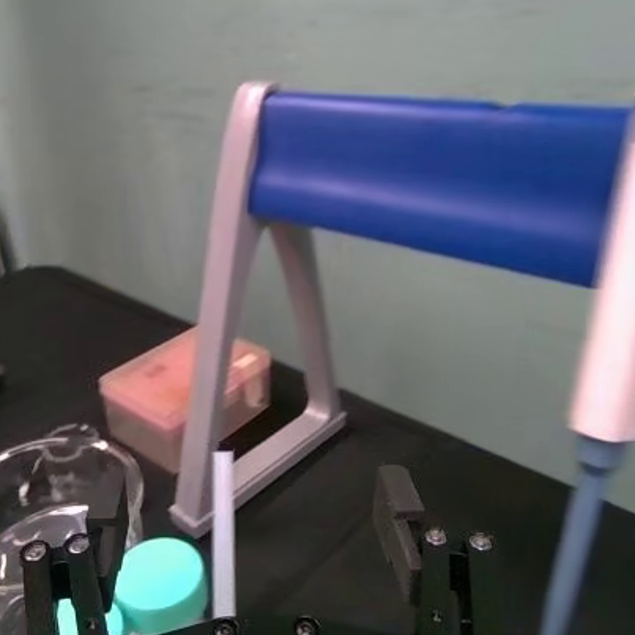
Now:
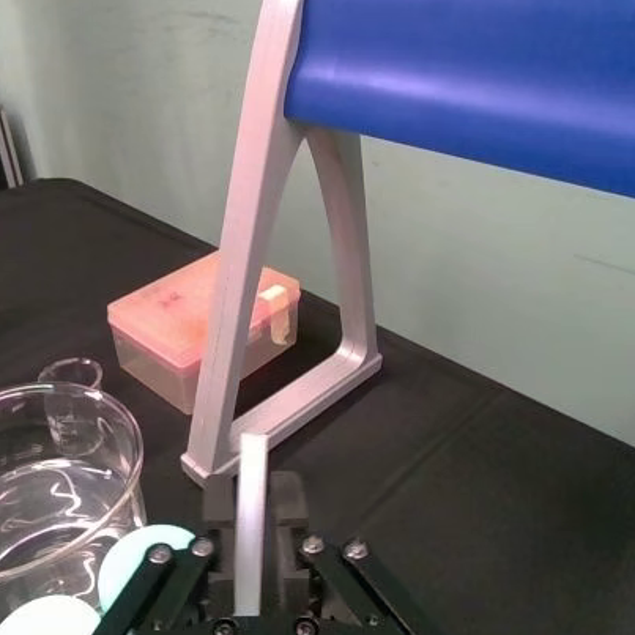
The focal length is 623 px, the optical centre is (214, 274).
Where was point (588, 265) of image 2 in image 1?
[526, 329]
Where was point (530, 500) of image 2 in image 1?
[475, 531]
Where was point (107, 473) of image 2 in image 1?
hidden
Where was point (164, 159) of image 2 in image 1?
[142, 246]
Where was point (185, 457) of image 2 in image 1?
[173, 508]
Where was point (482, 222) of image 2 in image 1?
[433, 294]
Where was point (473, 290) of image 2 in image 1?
[430, 356]
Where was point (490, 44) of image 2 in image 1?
[397, 159]
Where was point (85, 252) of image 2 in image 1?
[74, 333]
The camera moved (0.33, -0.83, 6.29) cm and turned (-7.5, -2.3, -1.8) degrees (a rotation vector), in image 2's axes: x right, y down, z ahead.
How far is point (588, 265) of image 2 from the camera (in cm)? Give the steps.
Same point in image 1: (526, 329)
Lens distortion: small
With the camera's turn undone = (526, 329) rotated by (7.5, 2.3, 1.8) degrees = (556, 258)
Shift in x = 556 − 588 = -32 px
Pixels from centre = 556 − 214 = 342 px
Depth = (focal length × move right − pixels from centre × move ahead) / shift = (623 × 0.33 − 342 × 6.29) / (-32) = (205.59 − 2151.18) / (-32) = -1945.59 / (-32) = 60.8 cm
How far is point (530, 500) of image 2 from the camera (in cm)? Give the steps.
Same point in image 1: (475, 531)
Lens distortion: small
With the camera's turn undone = (475, 531) rotated by (7.5, 2.3, 1.8) degrees = (486, 452)
Shift in y = 452 − 500 = -48 px
Pixels from centre = 452 − 274 = 178 px
Depth = (focal length × move down − pixels from centre × move ahead) / shift = (623 × (-0.83) − 178 × 6.29) / (-48) = (-517.09 − 1119.62) / (-48) = -1636.71 / (-48) = 34.1 cm
